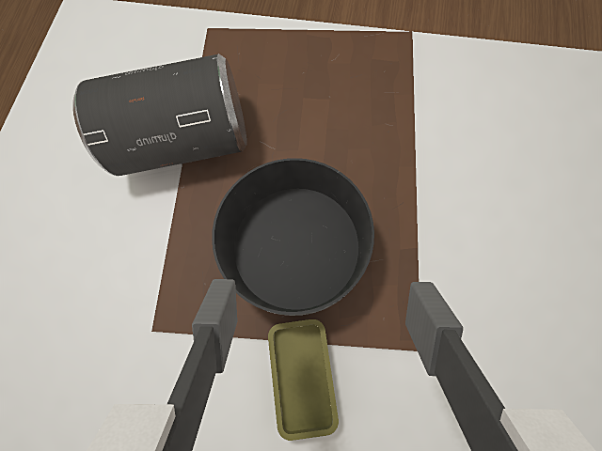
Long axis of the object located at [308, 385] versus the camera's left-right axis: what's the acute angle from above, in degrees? About 82 degrees.
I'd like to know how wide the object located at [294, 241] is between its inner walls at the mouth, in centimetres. About 11 cm.
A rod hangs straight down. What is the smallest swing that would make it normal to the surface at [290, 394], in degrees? About 0 degrees.
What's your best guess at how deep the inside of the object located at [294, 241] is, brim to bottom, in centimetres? About 4 cm.
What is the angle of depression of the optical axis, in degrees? About 73 degrees.
